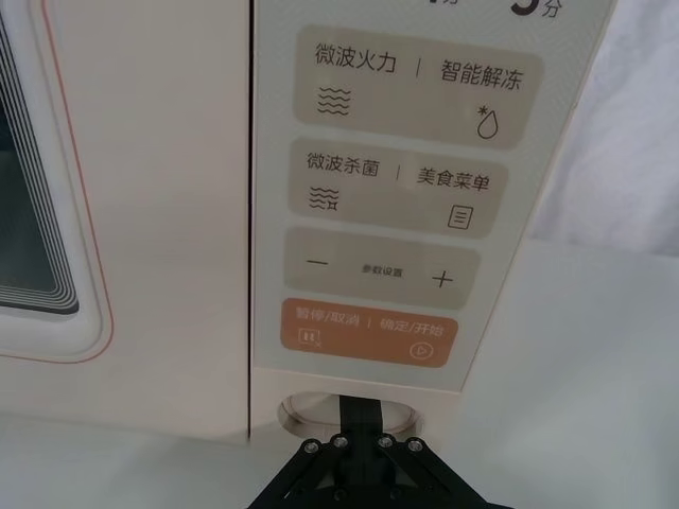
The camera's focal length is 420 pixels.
Input: Next: the button at (309, 406) or the orange key at (367, 334), which is closer to the camera?
Output: The orange key
Input: Give the depth of point (597, 182) relative to the camera.
Output: 45.1 centimetres
Input: How far off is point (666, 75) from whoever took this picture?
Output: 39.4 centimetres
